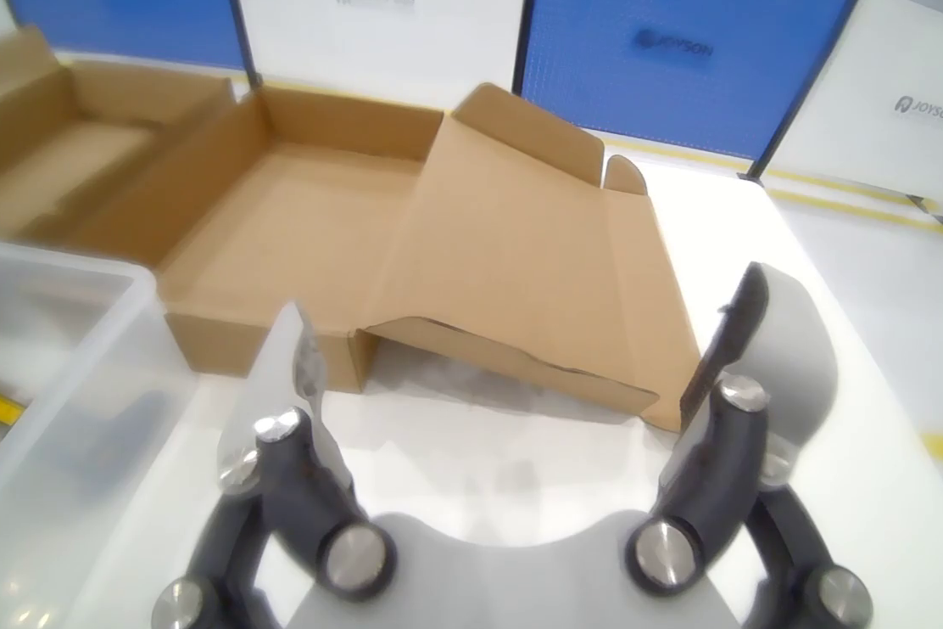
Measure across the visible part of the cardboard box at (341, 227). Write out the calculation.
Actual span ≈ 48.9 cm
Edges: (113, 200), (671, 268)
Apparent span = √((671 - 113)² + (268 - 200)²) = 562 px
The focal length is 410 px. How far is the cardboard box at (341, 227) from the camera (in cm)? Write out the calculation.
Distance from the camera = focal length · actual span / apparent span = 410 · 48.9 / 562 = 35.7 cm
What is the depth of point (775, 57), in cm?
207.7
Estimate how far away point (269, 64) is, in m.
2.273
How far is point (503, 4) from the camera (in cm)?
198.0
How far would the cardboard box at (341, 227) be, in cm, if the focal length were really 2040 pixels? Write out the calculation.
Distance from the camera = focal length · actual span / apparent span = 2040 · 48.9 / 562 = 177.5 cm
